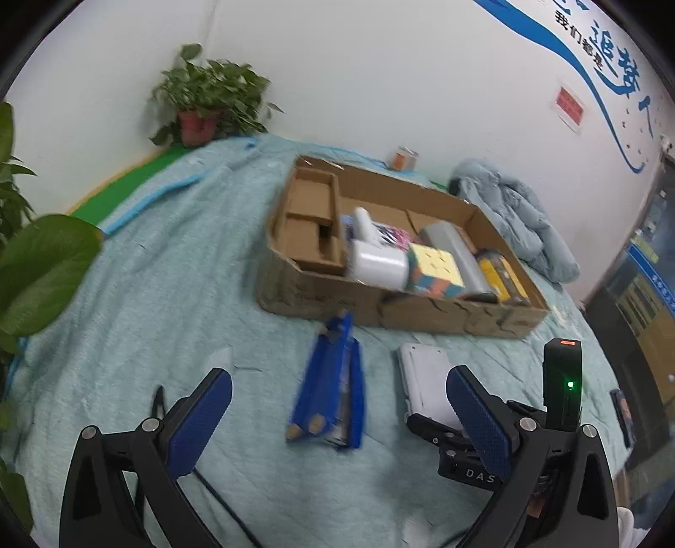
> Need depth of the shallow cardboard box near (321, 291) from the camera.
about 0.274 metres
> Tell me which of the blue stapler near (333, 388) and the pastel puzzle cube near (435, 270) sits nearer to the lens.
the blue stapler
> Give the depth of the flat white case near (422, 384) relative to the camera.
about 0.246 metres
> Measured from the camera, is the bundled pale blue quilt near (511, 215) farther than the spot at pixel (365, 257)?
yes
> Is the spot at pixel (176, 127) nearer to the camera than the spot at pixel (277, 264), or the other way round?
the spot at pixel (277, 264)
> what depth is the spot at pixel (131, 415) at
about 0.160 metres
